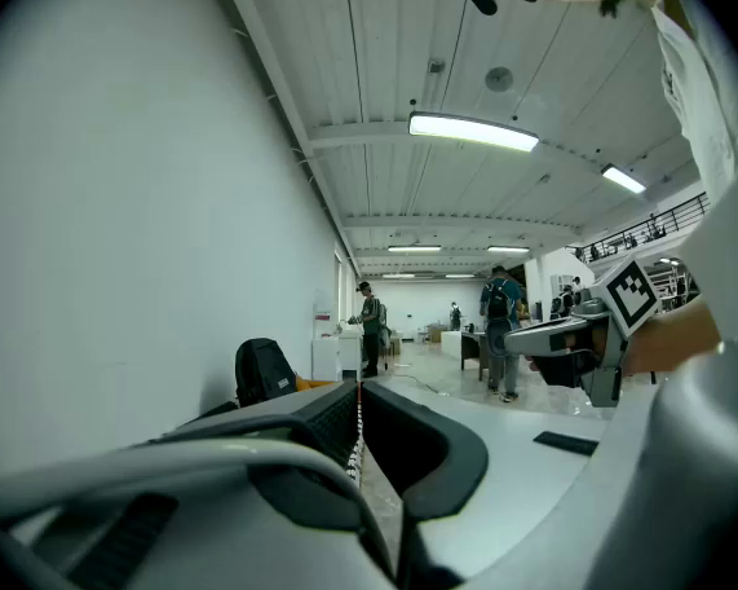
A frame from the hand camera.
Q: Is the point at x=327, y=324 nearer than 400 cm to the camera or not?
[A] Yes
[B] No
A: [A] Yes
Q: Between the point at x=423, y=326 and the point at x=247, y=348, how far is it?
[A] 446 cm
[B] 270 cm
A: [A] 446 cm
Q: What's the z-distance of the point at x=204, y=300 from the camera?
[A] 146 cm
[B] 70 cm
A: [B] 70 cm
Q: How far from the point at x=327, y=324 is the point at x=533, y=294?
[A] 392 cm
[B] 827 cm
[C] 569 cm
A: [C] 569 cm
